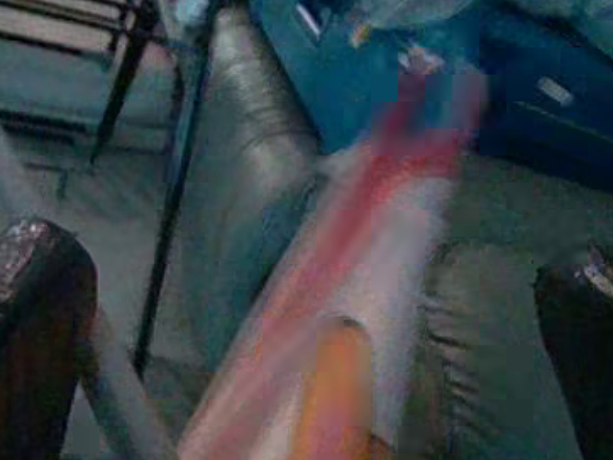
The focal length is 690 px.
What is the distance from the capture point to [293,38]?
0.987m

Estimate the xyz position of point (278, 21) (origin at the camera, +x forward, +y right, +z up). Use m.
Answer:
(1.046, -0.044, 0.320)

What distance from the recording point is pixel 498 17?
0.701 meters

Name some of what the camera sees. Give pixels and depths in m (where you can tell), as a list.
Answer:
- dark green sofa (527, 322)
- blue box (534, 100): 0.766 m

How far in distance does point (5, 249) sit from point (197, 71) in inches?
25.85

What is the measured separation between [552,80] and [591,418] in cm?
73.2

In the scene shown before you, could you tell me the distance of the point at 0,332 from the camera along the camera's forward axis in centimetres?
6.8

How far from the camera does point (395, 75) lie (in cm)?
73.9

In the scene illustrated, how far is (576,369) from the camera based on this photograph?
9.2 centimetres

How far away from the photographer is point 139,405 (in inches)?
3.93

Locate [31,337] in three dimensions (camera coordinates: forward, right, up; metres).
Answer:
(0.073, -0.030, -0.012)

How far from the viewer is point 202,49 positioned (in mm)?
701

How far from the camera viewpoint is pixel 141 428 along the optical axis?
0.326ft
